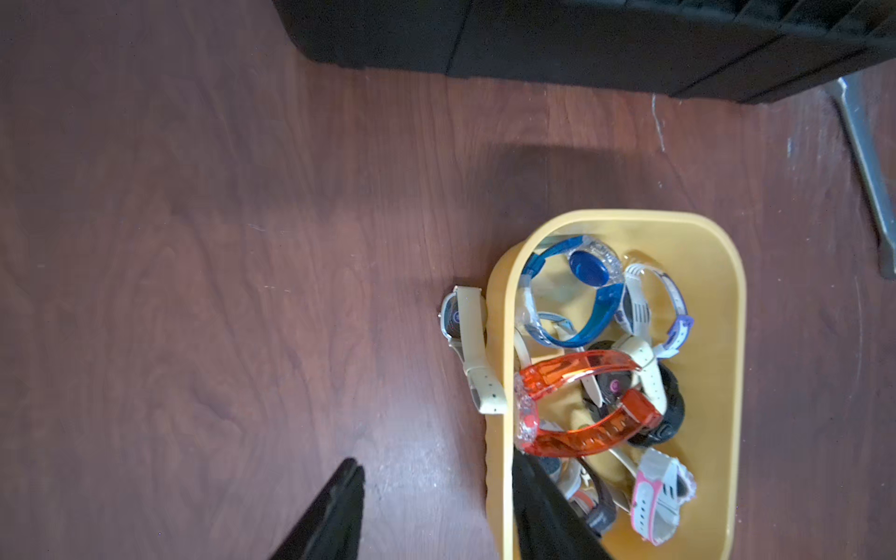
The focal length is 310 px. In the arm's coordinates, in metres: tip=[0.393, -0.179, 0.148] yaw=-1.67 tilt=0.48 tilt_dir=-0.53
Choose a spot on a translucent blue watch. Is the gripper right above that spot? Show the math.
Translucent blue watch: pixel (595, 265)
Spot straight below the gripper: (403, 352)
Offset right in the picture: about 0.132 m
Offset up in the picture: about 0.059 m
Picture right, in the arm's axes = (cos(yaw), sin(yaw)) = (cos(-1.67), sin(-1.67)) = (-0.099, -0.995)
Picture up, in the arm's axes = (-sin(yaw), cos(yaw)) = (0.995, -0.099)
Move = offset right * picture right + offset up * picture up = 0.132 * (-0.099, -0.995) + 0.059 * (0.995, -0.099) = (0.046, -0.137) m
Goal = tip + move = (0.393, -0.179) + (0.046, -0.137) = (0.439, -0.316) m
Distance to move = sqrt(0.046^2 + (-0.137)^2) = 0.145 m
Lined up (within 0.02 m)? 0.145 >= 0.02, so no
